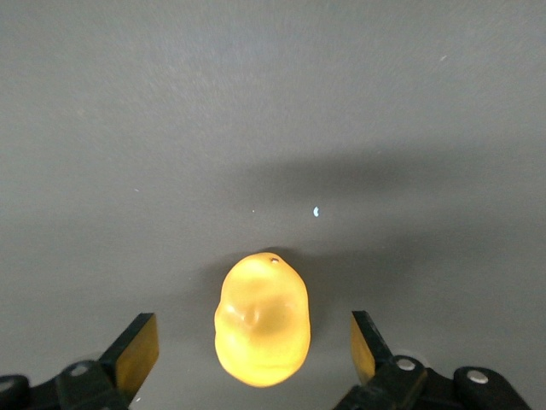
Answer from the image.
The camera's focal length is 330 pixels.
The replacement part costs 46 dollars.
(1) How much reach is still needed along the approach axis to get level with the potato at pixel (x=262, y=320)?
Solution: 1.1 in
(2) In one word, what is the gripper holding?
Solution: Nothing
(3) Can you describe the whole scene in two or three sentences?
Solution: A glossy, rounded, yellow-orange object that looks like a toy potato or fruit rests on a plain grey surface. Two black gripper fingers with yellowish inner pads reach in from the bottom corners. Soft shadows fall across the surface, which has a few tiny pale specks on it.
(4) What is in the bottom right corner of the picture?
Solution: It is a black gripper finger with silver screws and a yellowish pad.
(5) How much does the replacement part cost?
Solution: 46 dollars
